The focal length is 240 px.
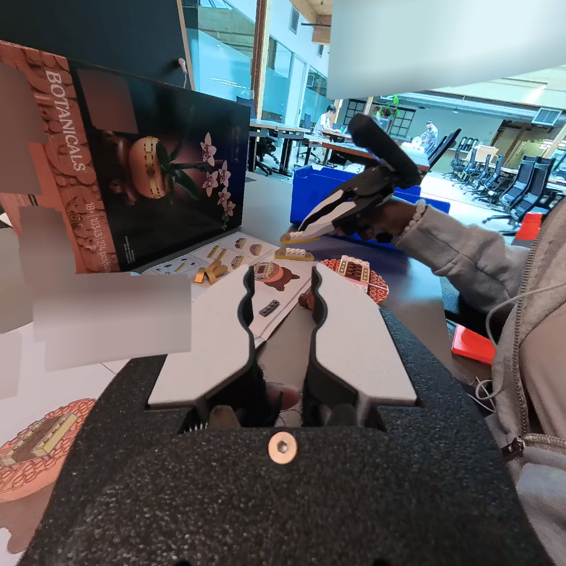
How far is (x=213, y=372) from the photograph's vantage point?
0.070 meters

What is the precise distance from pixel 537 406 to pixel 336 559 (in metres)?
0.277

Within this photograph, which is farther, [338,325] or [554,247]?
[554,247]

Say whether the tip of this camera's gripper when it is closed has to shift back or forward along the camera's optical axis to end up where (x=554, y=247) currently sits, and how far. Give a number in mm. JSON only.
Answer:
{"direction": "forward", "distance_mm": 88}

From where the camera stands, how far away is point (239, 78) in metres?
4.837

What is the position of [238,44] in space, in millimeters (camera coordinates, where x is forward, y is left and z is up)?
(4604, 866, 4621)

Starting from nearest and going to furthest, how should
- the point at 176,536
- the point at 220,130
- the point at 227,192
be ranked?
the point at 176,536 → the point at 220,130 → the point at 227,192

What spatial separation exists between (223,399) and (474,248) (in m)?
0.374

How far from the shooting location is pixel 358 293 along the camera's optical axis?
0.101 m

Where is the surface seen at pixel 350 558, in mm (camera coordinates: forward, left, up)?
(37, -10, -43)

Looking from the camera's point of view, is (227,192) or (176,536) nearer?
(176,536)

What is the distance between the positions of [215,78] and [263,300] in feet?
19.863

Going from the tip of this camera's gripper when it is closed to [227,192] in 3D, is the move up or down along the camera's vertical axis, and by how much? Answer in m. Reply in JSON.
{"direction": "up", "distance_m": 0.137}

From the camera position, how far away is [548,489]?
16.0 cm

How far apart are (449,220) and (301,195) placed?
249mm

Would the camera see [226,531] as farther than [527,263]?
No

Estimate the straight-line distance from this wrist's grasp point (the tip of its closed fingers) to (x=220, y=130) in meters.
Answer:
0.279

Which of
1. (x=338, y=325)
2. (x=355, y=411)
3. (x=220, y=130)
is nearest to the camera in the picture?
(x=355, y=411)

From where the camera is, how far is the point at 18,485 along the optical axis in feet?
0.406

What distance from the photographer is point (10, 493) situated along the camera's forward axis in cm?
12.1

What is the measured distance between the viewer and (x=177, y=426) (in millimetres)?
57

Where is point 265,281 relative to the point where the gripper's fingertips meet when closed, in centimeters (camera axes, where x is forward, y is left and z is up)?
(17.4, 2.4, -0.7)

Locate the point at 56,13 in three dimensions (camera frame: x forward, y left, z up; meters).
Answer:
(0.248, 0.236, 0.282)

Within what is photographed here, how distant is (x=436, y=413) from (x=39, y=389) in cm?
23.3

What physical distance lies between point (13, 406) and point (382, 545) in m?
0.223

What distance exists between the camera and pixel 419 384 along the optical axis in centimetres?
6.5

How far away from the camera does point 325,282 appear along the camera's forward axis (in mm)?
109
